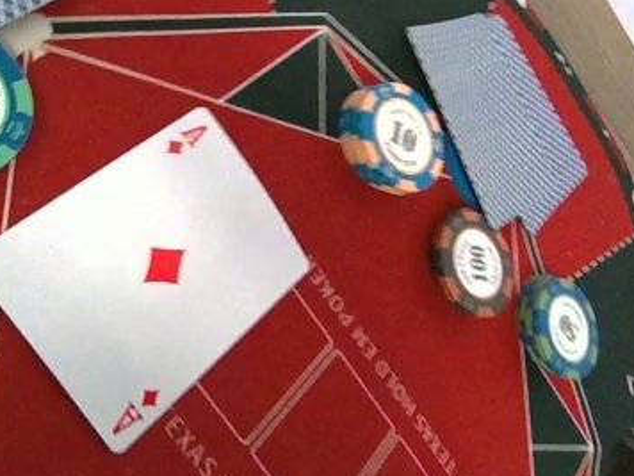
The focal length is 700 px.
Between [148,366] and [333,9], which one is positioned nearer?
[148,366]

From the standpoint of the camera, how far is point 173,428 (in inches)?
7.30

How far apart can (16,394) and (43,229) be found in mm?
41

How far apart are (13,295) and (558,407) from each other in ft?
0.726

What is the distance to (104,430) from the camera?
6.79 inches

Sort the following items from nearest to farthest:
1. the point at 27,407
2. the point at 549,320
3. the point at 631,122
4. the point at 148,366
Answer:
the point at 27,407 → the point at 148,366 → the point at 549,320 → the point at 631,122

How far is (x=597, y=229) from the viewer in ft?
1.117

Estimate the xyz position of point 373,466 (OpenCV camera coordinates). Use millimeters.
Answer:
(18, 73, 225)

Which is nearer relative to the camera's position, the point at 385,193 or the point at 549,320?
the point at 385,193

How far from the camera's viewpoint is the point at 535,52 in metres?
0.339

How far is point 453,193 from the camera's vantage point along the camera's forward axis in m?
0.279

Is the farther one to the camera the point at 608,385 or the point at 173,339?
the point at 608,385

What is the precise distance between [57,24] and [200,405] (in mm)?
113

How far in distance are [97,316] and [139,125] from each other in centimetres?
5.7

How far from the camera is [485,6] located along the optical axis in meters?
0.322

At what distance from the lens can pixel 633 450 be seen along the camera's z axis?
91mm

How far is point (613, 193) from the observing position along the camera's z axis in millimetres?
357

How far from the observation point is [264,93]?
0.229 metres

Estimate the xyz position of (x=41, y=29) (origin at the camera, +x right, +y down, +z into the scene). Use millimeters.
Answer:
(-75, -57, 184)

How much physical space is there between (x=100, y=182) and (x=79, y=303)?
0.111ft

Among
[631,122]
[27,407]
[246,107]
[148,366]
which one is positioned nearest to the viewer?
[27,407]

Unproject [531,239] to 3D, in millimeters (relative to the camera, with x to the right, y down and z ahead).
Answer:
(92, 1, 305)

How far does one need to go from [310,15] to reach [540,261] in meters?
0.145
